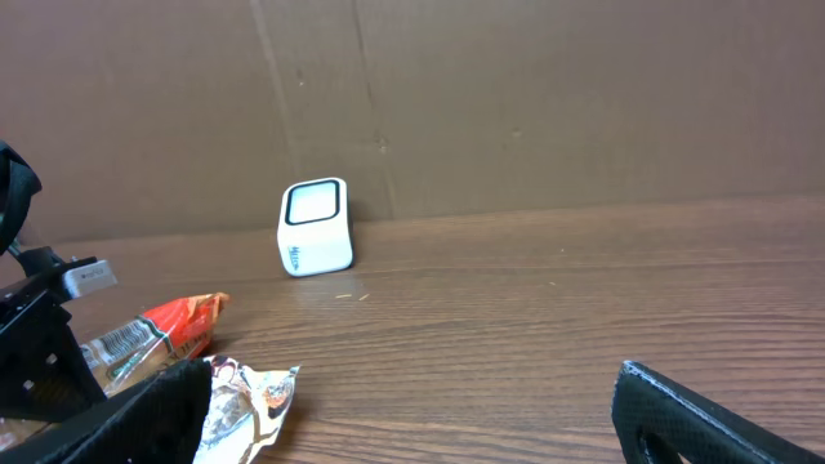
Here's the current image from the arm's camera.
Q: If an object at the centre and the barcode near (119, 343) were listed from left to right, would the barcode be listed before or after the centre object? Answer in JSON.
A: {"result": "before"}
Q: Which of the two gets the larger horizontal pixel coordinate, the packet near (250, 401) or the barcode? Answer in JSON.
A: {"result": "the packet"}
